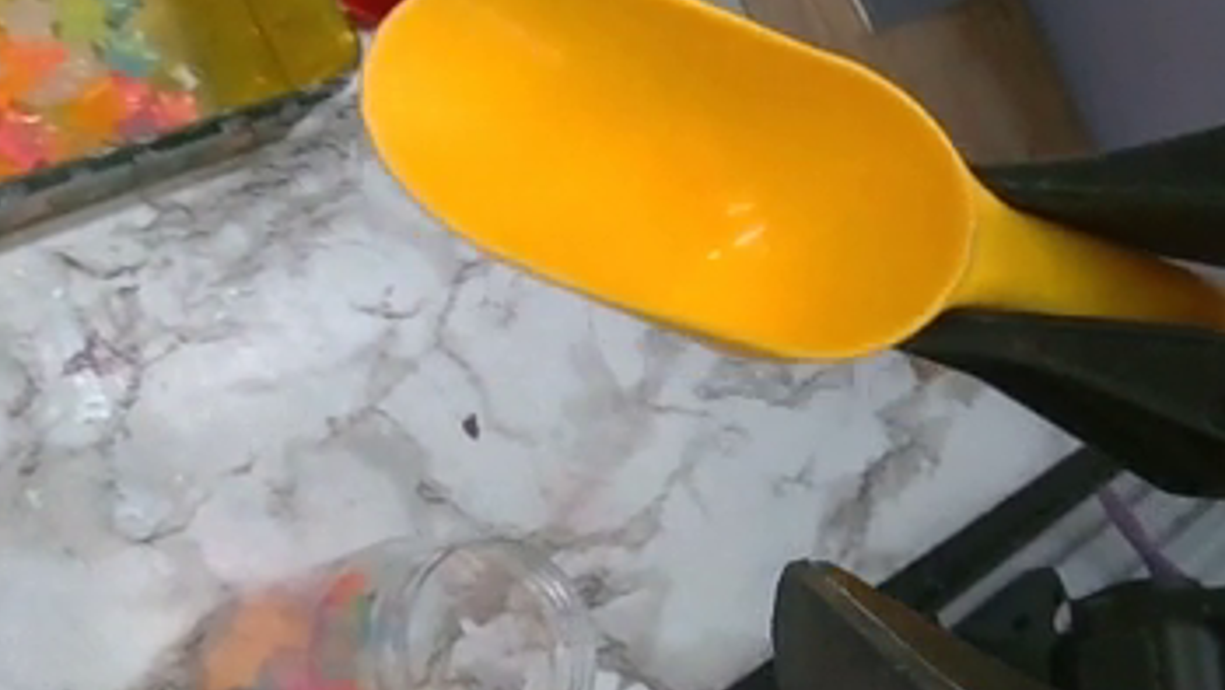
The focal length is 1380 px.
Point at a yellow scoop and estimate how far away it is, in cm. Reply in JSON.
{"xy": [666, 155], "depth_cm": 25.9}
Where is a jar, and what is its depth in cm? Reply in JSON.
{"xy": [414, 670], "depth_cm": 34.2}
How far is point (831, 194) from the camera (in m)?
0.269
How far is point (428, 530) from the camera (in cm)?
50.6
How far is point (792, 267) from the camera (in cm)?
26.8
